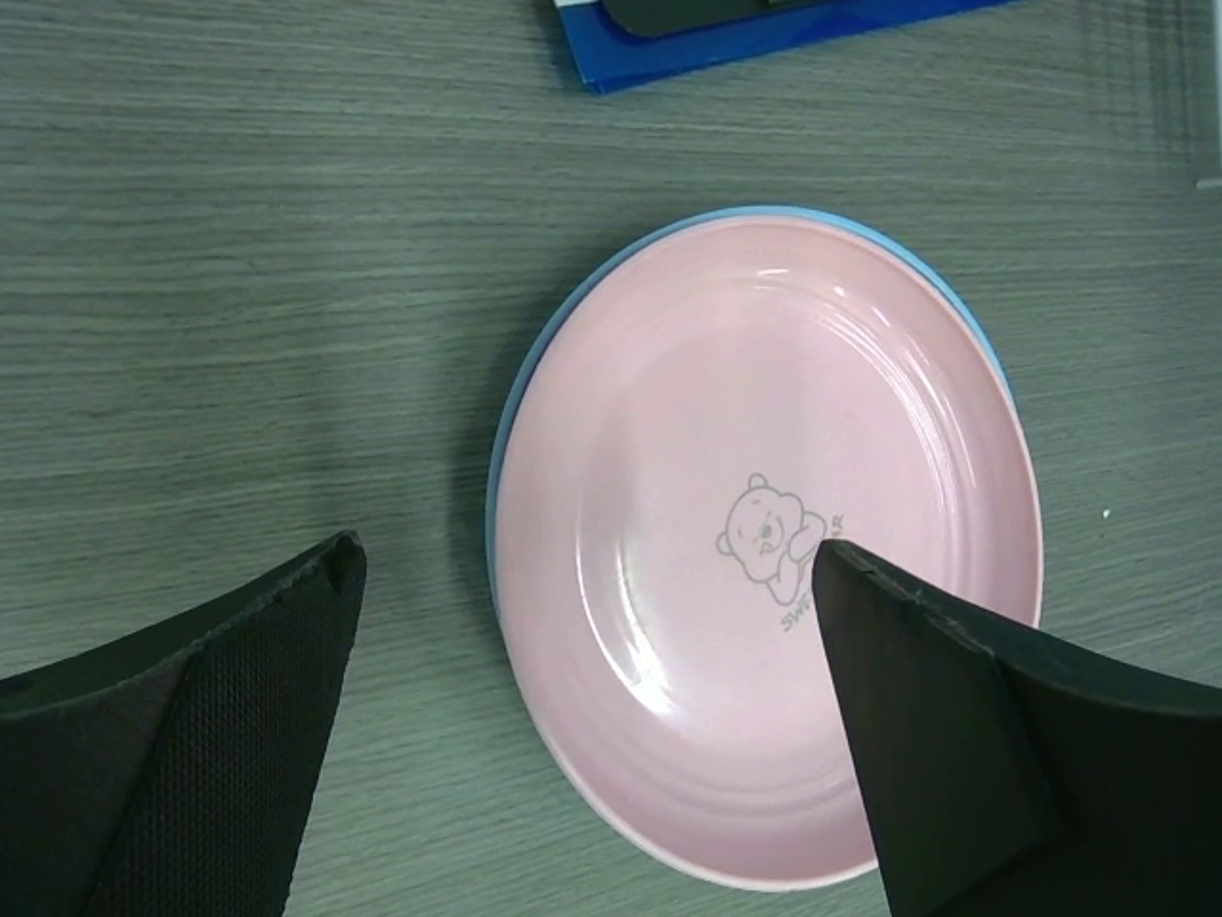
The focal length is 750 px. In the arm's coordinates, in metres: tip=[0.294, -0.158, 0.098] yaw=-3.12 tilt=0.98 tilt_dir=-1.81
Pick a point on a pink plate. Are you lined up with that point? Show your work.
Pink plate: at (766, 390)
Going straight down, the gripper lands at: (528, 542)
Offset right in the picture ≈ 0.083 m
Offset up in the picture ≈ 0.046 m
Picture right, in the arm's axes = (cos(yaw), sin(yaw)) = (cos(-3.12), sin(-3.12)) = (-1.000, -0.022)
Picture up, in the arm's axes = (-sin(yaw), cos(yaw)) = (0.022, -1.000)
Move = offset right × picture right + offset up × picture up = 0.083 × (-1.000, -0.022) + 0.046 × (0.022, -1.000) = (-0.082, -0.048) m
New position = tip + move = (0.294, -0.158) + (-0.082, -0.048) = (0.212, -0.206) m
Length of the move = √((-0.082)² + (-0.048)²) = 0.095 m
Lined up (within 0.02 m)? 0.095 ≥ 0.02, so no
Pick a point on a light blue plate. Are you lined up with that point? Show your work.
Light blue plate: at (892, 247)
Going straight down, the gripper lands at: (528, 542)
Offset right in the picture ≈ 0.120 m
Offset up in the picture ≈ 0.093 m
Picture right, in the arm's axes = (cos(yaw), sin(yaw)) = (cos(-3.12), sin(-3.12)) = (-1.000, -0.022)
Picture up, in the arm's axes = (-sin(yaw), cos(yaw)) = (0.022, -1.000)
Move = offset right × picture right + offset up × picture up = 0.120 × (-1.000, -0.022) + 0.093 × (0.022, -1.000) = (-0.118, -0.096) m
New position = tip + move = (0.294, -0.158) + (-0.118, -0.096) = (0.176, -0.254) m
Length of the move = √((-0.118)² + (-0.096)²) = 0.152 m
Lined up (within 0.02 m)? 0.152 ≥ 0.02, so no
